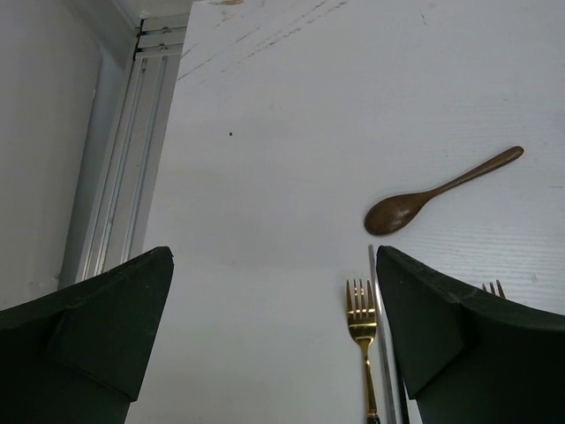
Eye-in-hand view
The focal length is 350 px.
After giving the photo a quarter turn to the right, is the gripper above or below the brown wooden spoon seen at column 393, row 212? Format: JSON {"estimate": "above"}
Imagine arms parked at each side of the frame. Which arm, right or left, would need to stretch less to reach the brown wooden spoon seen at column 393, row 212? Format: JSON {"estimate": "right"}
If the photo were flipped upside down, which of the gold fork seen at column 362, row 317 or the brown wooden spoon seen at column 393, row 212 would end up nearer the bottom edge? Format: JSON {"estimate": "the brown wooden spoon"}
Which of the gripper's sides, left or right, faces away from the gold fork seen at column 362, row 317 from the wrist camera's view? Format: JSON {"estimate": "left"}
